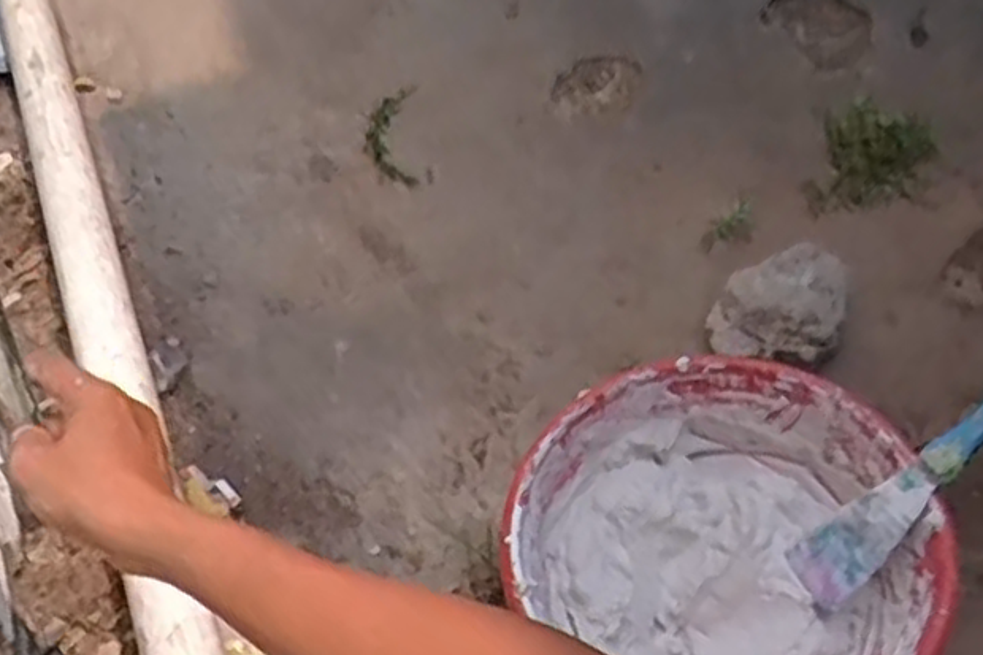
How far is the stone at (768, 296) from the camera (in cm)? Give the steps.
Edges: (706, 315), (846, 314)
Physical size: about 10.6 cm
Size in pixels = sqrt((846 - 706)^2 + (315 - 314)^2) = 140 px
Focal length: about 1020 px
Depth = focal length * physical size / size in pixels = 1020 * 10.6 / 140 = 77.2 cm
